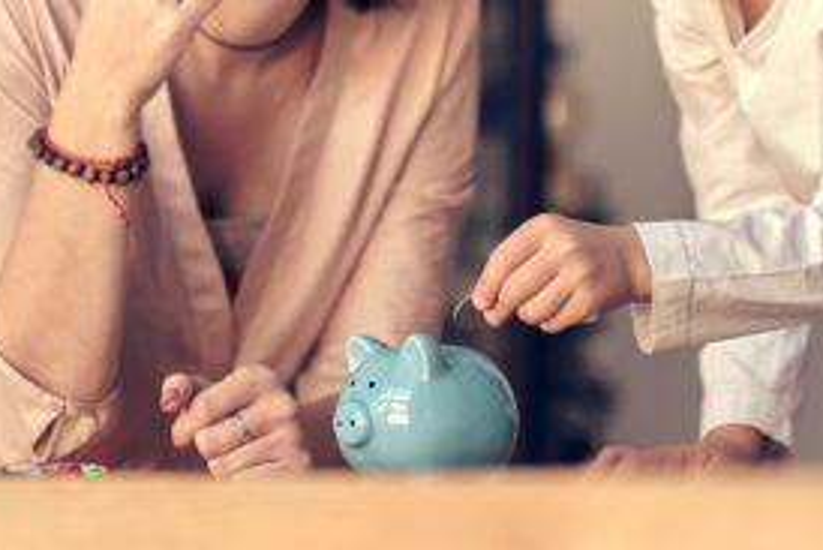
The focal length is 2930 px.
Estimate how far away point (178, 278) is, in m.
2.451
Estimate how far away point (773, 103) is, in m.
2.269
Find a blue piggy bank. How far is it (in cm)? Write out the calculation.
Location: (422, 407)
Edges: (340, 401), (515, 416)
Size in pixels = √((515 − 340)² + (416 − 401)²) = 176 px
Physical size ≈ 11.0 cm
Distance from the camera = focal length × physical size ÷ size in pixels = 2930 × 11.0 ÷ 176 = 183.1 cm
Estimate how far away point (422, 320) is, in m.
2.473
